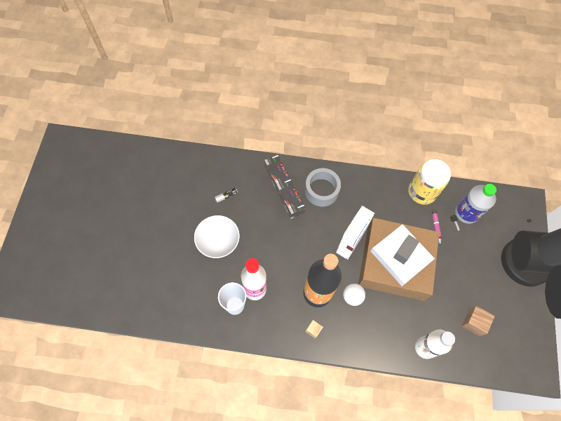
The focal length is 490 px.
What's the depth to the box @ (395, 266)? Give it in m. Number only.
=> 1.21
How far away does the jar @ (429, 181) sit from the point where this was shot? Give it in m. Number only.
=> 1.28
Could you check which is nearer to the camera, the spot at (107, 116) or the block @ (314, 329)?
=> block @ (314, 329)
